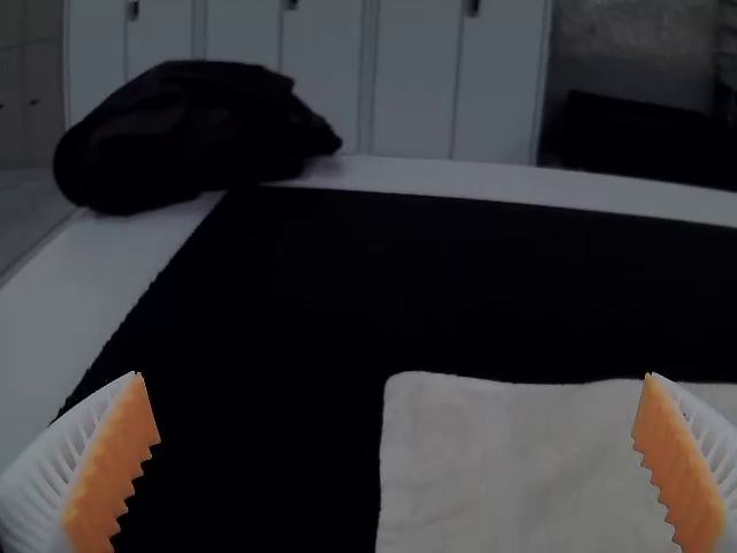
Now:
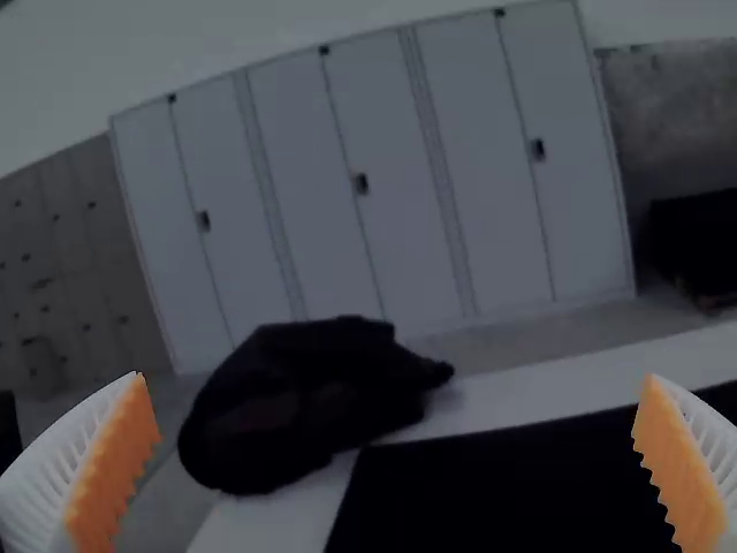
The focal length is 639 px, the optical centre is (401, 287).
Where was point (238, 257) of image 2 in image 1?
[156, 51]
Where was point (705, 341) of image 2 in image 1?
[608, 181]
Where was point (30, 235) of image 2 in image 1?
out of view
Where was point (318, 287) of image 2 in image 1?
hidden
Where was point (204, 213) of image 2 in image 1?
[135, 4]
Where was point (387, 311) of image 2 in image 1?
hidden
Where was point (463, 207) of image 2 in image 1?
[384, 43]
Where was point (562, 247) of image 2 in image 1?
[472, 104]
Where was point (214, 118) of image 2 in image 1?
out of view
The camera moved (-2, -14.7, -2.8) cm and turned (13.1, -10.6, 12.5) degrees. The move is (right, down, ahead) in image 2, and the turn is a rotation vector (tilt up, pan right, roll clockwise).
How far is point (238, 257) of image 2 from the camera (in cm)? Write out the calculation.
Same point in image 1: (156, 51)
Lens distortion: too large to triangulate
Depth ≈ 381.4 cm
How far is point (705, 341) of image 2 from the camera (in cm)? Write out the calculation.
Same point in image 1: (608, 181)
Lens distortion: too large to triangulate
Depth ≈ 104.2 cm
